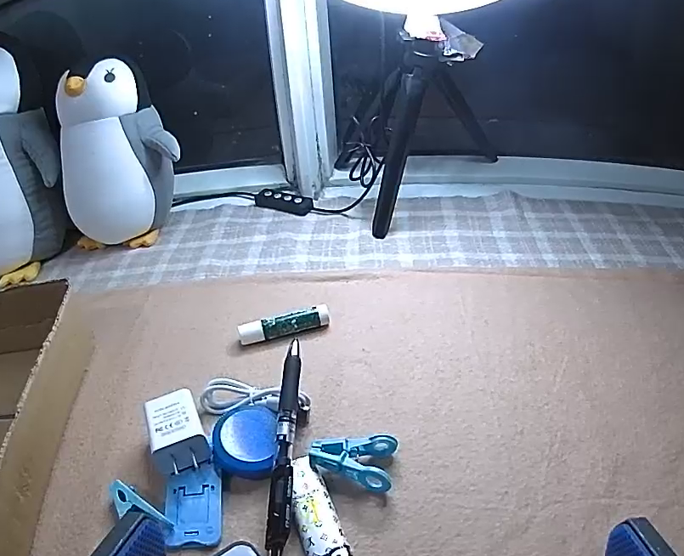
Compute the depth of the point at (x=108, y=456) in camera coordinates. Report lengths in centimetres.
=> 32.2
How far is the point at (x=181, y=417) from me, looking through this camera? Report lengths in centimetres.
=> 30.9
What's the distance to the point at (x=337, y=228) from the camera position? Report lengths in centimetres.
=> 53.6
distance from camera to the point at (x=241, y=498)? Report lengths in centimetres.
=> 29.0
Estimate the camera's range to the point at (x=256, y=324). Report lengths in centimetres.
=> 39.7
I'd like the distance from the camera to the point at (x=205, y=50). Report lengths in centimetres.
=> 54.8
